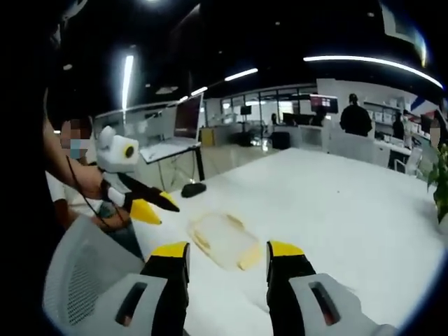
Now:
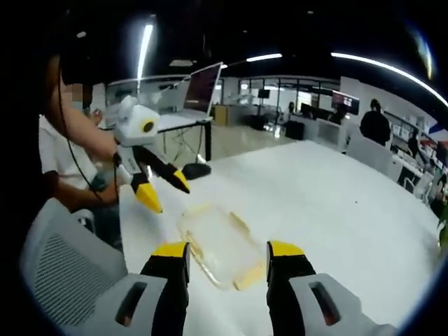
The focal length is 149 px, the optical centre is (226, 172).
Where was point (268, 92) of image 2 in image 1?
[250, 107]
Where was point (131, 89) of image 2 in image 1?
[117, 120]
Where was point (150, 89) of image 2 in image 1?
[136, 119]
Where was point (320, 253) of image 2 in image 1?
[308, 234]
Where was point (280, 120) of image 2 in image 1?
[265, 133]
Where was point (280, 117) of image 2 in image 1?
[265, 130]
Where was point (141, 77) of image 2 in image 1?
[126, 107]
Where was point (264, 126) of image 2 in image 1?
[251, 141]
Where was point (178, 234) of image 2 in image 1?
[188, 238]
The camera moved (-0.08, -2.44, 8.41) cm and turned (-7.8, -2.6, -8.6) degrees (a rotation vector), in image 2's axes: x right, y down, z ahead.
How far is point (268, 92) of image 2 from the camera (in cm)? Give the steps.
Match in image 1: (250, 107)
Lens distortion: too large to triangulate
Depth ~ 415.9 cm
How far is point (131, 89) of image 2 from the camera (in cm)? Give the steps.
Match in image 1: (117, 120)
Lens distortion: too large to triangulate
Depth ~ 399.7 cm
